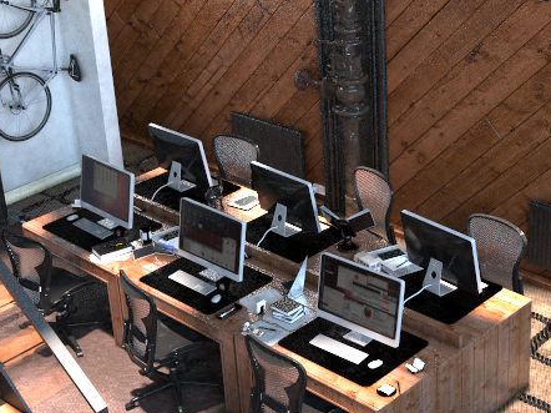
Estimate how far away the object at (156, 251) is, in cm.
899.9
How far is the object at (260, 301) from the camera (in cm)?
828.8
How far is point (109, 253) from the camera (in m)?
9.003
